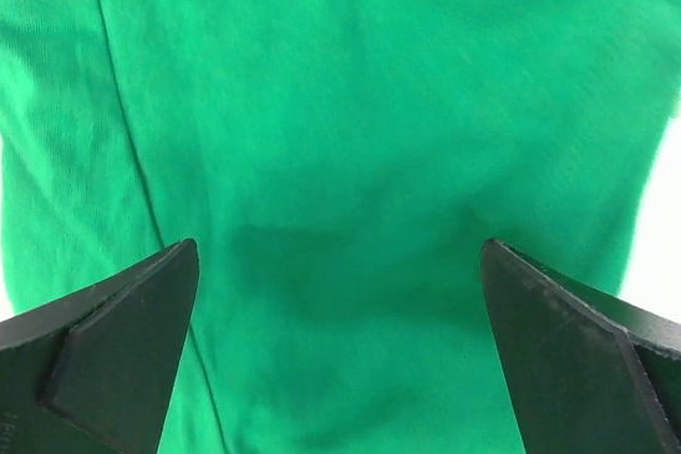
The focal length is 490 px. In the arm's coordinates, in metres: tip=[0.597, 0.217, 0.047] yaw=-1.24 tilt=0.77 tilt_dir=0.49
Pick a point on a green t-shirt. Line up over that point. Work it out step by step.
Green t-shirt: at (339, 83)
Going straight down, the gripper lands at: (344, 240)
Error right in the picture ≈ -0.002 m
Error up in the picture ≈ 0.050 m
Picture right, in the arm's axes = (cos(yaw), sin(yaw)) = (cos(-1.24), sin(-1.24)) = (0.325, -0.946)
Picture up, in the arm's axes = (-sin(yaw), cos(yaw)) = (0.946, 0.325)
Move = error right × picture right + error up × picture up = -0.002 × (0.325, -0.946) + 0.050 × (0.946, 0.325) = (0.047, 0.018) m
New position = tip + move = (0.597, 0.217) + (0.047, 0.018) = (0.644, 0.235) m
Distance to move = √(0.047² + 0.018²) = 0.050 m
Lined up before moving (within 0.02 m)? 0.050 ≥ 0.02, so no
